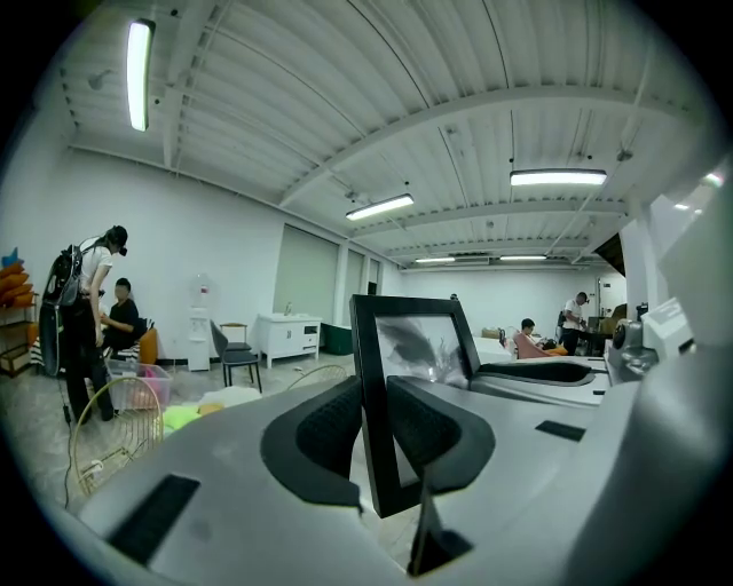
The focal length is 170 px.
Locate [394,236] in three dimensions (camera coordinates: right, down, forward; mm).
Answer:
(628, -1396, 4101)

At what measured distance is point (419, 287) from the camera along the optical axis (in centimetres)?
546.5

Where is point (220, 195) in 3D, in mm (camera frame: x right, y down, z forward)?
(-2232, -1478, 1917)

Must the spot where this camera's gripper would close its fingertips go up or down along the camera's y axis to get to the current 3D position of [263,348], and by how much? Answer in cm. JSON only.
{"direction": "down", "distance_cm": 80.3}

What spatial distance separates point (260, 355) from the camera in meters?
2.507

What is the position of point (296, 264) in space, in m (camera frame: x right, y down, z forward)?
(-1.420, -0.550, 3.204)

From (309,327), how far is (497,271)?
196.57 inches

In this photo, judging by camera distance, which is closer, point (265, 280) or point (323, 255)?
point (265, 280)

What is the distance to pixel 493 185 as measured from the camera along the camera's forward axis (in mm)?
1846

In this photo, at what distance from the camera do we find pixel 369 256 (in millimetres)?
4881

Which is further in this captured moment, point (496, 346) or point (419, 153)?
point (496, 346)

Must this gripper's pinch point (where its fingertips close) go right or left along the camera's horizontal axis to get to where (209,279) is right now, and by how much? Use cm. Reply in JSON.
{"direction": "left", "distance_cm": 225.0}

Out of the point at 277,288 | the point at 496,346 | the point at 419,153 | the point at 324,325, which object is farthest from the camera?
the point at 324,325

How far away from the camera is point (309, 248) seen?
3450 mm

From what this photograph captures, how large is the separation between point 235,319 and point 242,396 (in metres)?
1.615

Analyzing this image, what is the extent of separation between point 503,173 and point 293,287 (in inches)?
148.65

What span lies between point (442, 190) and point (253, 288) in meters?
3.257

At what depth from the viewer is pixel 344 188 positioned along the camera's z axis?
91.04 inches

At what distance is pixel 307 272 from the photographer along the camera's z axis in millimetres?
3431

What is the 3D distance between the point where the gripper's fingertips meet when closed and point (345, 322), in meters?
4.265

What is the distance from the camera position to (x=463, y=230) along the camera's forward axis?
132.22 inches

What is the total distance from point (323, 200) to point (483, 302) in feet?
15.576

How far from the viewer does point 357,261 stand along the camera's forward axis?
4707mm

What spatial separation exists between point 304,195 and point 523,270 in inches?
218.35

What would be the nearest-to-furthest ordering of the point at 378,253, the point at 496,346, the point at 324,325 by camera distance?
the point at 496,346
the point at 324,325
the point at 378,253

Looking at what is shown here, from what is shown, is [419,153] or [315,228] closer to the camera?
[419,153]

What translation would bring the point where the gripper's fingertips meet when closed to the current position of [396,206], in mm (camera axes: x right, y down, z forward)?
(373, -1237, 2092)
